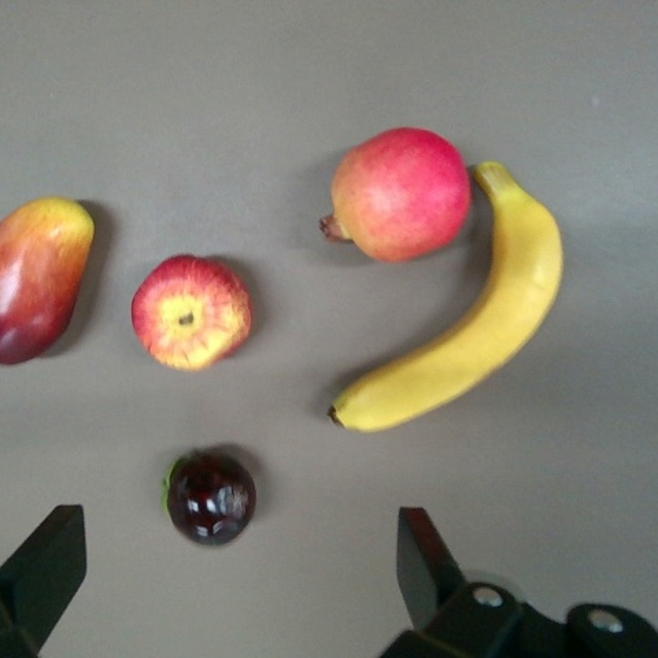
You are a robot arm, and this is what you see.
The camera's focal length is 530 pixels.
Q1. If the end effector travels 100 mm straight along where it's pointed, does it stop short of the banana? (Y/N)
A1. Y.

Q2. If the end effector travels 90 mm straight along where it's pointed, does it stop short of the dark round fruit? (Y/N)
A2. Y.

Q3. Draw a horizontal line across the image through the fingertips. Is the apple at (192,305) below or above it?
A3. Above.

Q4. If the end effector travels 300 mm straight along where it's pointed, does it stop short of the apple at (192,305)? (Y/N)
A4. N.

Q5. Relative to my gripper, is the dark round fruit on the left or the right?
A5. Left.

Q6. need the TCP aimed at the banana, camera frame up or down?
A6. Up.

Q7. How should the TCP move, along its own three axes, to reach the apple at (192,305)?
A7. Left: 37 mm, up: 67 mm and forward: 151 mm.

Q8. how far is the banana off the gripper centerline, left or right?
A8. Right: 104 mm.

